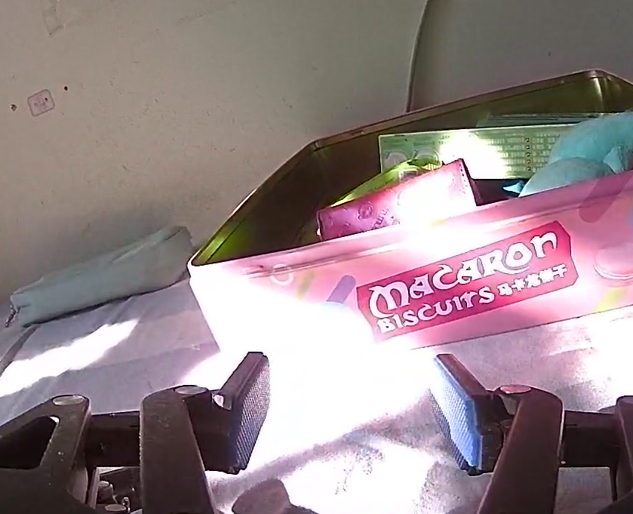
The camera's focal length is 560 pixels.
shallower of the surface at (519,121) and the surface at (181,489) - The surface at (181,489).
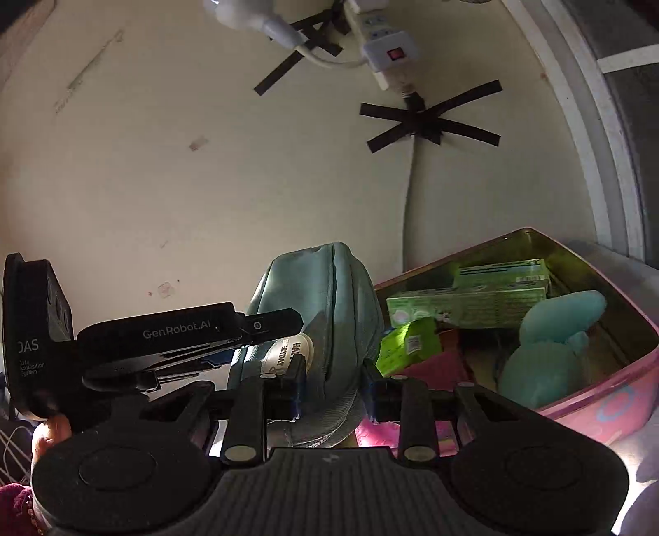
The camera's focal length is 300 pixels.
shallower of the surface at (418,318) and the surface at (209,193) - The surface at (418,318).
